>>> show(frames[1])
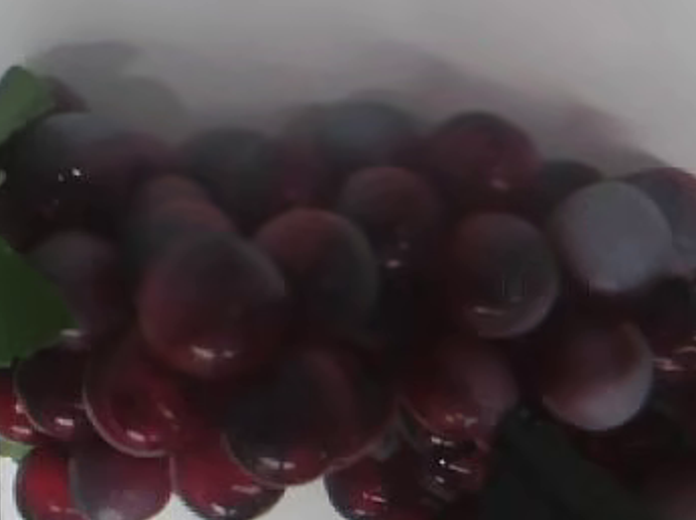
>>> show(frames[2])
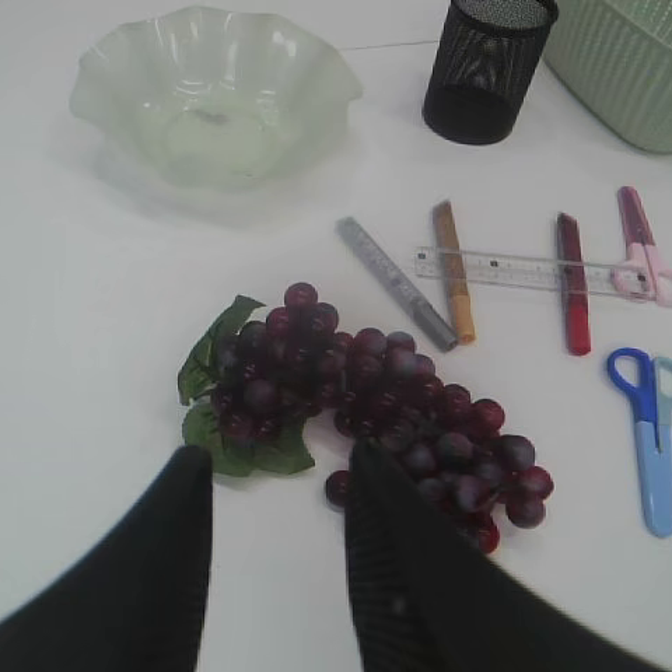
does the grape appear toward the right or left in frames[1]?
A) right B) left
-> B)
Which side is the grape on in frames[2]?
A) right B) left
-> A)
